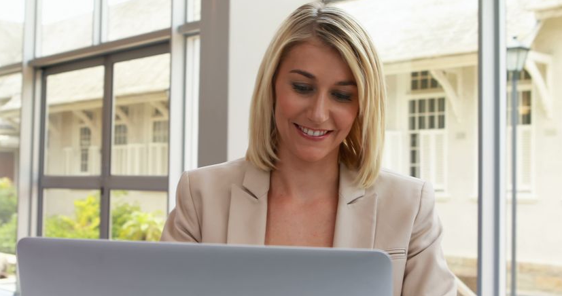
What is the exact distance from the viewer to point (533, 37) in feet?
12.0

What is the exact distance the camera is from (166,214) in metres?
5.68

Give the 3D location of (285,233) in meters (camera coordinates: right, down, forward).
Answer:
(0.01, 0.17, 1.45)

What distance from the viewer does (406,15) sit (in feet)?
13.9

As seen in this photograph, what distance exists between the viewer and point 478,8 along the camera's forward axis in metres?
3.71

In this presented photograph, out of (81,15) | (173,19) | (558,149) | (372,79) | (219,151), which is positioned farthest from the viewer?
(81,15)

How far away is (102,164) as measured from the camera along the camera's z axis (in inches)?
253

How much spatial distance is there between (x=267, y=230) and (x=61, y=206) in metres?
6.05

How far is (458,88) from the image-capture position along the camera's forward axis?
154 inches

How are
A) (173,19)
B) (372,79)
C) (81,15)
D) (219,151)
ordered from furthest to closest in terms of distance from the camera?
(81,15)
(173,19)
(219,151)
(372,79)

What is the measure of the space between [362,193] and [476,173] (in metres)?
2.59

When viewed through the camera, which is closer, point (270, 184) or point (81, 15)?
point (270, 184)

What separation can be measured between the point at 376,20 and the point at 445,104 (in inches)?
30.6

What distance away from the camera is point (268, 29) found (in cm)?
444

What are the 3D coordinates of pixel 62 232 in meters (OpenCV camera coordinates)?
(-2.18, 0.84, 7.03)

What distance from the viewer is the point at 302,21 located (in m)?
1.41

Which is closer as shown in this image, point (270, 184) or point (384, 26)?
point (270, 184)

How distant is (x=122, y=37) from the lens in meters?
6.30

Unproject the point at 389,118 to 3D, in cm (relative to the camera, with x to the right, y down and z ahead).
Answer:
(64, -18, 420)

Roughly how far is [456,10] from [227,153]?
1.55 metres

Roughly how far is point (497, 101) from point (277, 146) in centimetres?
245

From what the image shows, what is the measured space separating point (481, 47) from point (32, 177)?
17.5 ft
